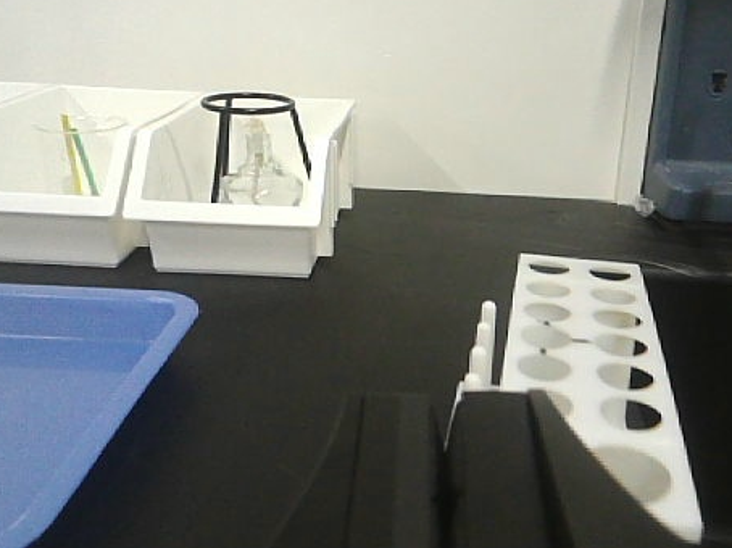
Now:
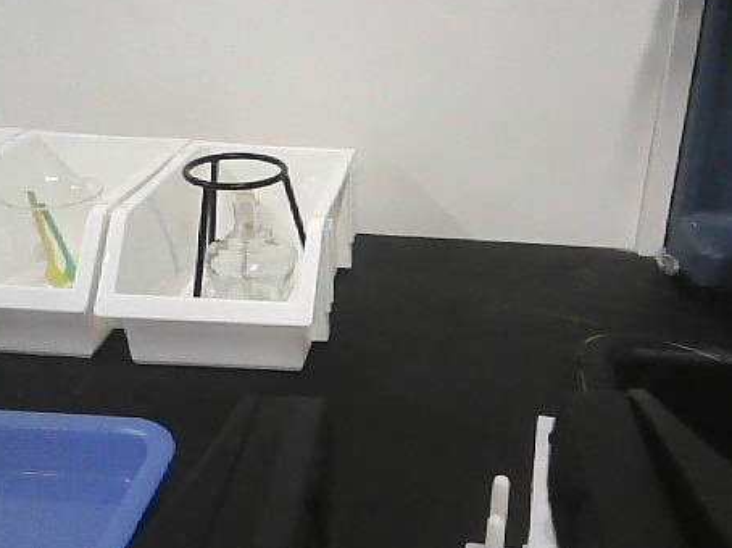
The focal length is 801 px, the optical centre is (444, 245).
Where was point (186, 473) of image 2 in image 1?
[206, 341]
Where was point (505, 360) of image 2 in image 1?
[493, 272]
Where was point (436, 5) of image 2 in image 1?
out of view
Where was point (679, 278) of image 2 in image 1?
[654, 217]
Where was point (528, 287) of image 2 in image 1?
[514, 225]
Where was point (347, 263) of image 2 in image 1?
[348, 204]
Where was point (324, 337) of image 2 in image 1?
[329, 253]
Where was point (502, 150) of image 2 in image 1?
[490, 107]
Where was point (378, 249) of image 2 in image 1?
[377, 198]
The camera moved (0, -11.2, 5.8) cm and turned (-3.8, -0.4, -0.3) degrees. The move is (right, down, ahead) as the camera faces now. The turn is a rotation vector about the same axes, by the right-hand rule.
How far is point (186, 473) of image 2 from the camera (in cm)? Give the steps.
Match in image 1: (206, 341)
Lens distortion: small
With the camera's turn undone = (206, 341) rotated by (3.8, 0.4, 0.3) degrees = (213, 286)
Parallax in y = 286 - 473 = -187 px
Pixels from centre = 286 - 245 = 41 px
Depth = (focal length × move down - pixels from centre × move ahead) / parallax = (801 × (-11.2) - 41 × 5.8) / (-187) = (-8971.2 - 237.8) / (-187) = -9209 / (-187) = 49.2 cm
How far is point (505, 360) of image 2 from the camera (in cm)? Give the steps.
Match in image 1: (493, 272)
Lens distortion: small
With the camera's turn undone = (493, 272) rotated by (3.8, 0.4, 0.3) degrees = (499, 219)
Parallax in y = 219 - 360 = -141 px
Pixels from centre = 219 - 245 = -26 px
Depth = (focal length × move down - pixels from centre × move ahead) / parallax = (801 × (-11.2) - (-26) × 5.8) / (-141) = (-8971.2 - (-150.8)) / (-141) = -8820.4 / (-141) = 62.6 cm
